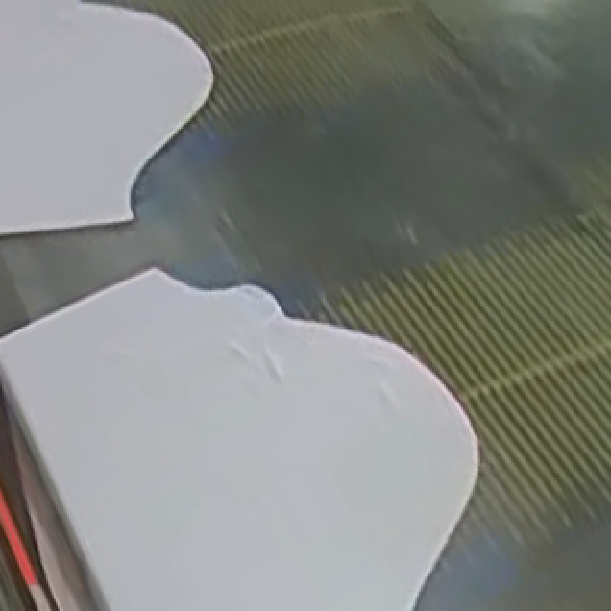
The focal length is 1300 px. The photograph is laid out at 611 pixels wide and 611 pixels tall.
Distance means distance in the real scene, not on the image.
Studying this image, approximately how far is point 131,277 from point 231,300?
8.4 cm

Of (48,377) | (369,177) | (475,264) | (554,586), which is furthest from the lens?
(369,177)

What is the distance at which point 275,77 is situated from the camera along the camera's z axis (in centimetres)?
125.9

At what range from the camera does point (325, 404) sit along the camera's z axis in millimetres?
976

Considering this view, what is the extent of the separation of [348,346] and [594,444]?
0.665ft

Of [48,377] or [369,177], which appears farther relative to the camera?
[369,177]

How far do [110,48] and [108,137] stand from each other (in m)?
0.09

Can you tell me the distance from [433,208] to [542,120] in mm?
151

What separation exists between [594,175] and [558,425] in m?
0.31

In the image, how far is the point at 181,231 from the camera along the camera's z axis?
1.10 meters

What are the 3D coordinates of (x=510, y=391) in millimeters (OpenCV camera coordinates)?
(158, 66, 1000)

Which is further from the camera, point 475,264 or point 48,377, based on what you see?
point 475,264

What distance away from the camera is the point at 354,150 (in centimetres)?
121.9

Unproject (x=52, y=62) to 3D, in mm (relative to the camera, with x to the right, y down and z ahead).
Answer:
(-249, -239, 1294)

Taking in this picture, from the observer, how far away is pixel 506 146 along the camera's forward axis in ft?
3.99

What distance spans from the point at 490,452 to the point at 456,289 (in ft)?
0.52

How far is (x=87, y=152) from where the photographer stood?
129.5 cm

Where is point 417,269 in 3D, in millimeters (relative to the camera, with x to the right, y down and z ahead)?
(93, -29, 1081)

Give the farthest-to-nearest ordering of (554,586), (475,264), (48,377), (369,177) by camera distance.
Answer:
(369,177), (475,264), (48,377), (554,586)

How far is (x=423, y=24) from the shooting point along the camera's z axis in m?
1.28

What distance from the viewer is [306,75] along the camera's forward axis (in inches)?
49.18

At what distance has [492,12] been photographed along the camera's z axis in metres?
1.52
